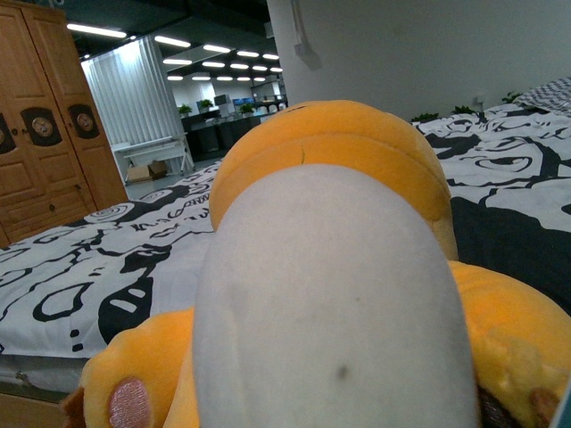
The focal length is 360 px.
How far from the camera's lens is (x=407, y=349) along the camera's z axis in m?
0.074

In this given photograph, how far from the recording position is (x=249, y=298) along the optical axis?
84 mm

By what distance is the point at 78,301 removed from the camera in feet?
1.318

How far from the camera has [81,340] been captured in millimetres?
352

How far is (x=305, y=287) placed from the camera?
81mm

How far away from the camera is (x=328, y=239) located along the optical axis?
0.090 metres

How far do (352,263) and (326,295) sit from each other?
1.1 cm

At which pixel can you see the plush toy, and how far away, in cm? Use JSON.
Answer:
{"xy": [339, 293], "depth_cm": 8.0}

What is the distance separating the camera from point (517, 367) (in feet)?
0.257

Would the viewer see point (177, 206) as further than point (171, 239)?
Yes

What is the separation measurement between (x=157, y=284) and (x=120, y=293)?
4.3 centimetres

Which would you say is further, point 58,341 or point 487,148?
point 487,148

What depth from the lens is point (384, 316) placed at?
78 millimetres

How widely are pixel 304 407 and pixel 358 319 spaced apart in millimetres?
21

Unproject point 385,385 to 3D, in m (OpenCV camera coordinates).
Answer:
(0.020, 0.033, 0.069)

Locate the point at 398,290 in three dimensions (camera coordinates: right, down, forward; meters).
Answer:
(0.026, 0.017, 0.082)

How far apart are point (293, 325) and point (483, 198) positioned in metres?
0.416

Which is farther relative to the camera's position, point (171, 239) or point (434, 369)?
point (171, 239)
